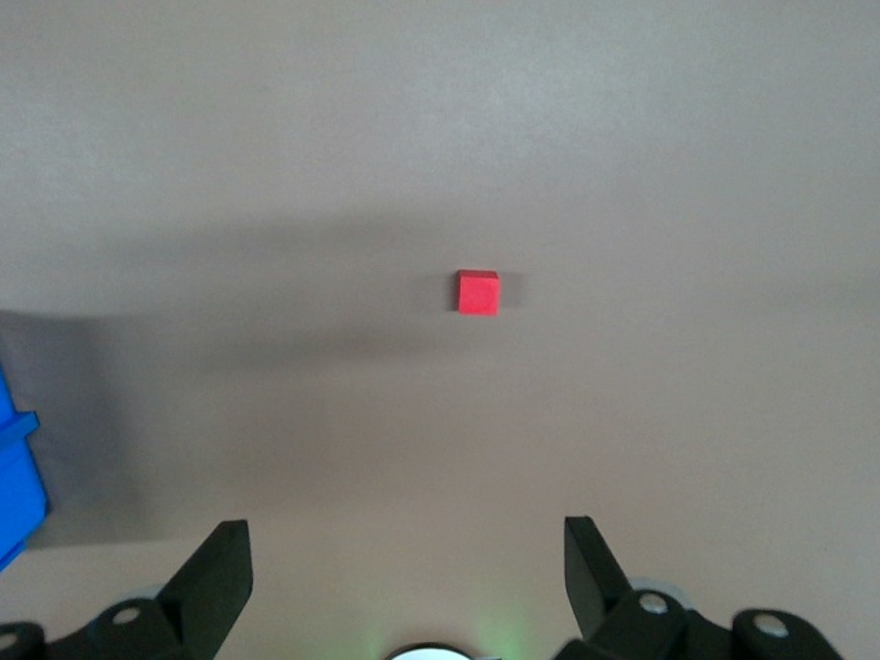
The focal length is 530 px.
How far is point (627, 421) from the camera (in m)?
0.57
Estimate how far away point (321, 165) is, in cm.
47.8
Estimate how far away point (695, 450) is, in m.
0.58
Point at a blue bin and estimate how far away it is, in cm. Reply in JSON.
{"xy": [22, 495], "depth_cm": 54.5}
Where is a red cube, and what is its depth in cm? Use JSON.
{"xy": [477, 285], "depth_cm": 48.3}
